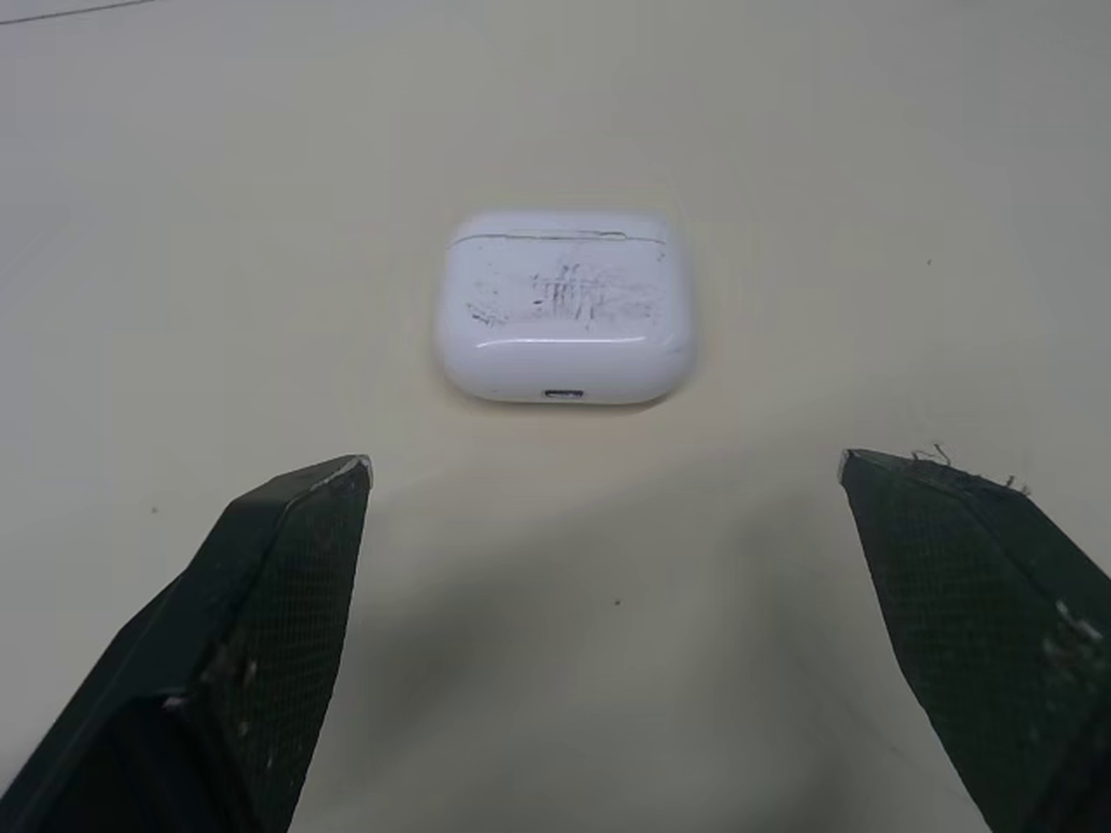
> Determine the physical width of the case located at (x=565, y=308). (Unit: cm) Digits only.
5
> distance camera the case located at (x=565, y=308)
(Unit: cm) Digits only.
12
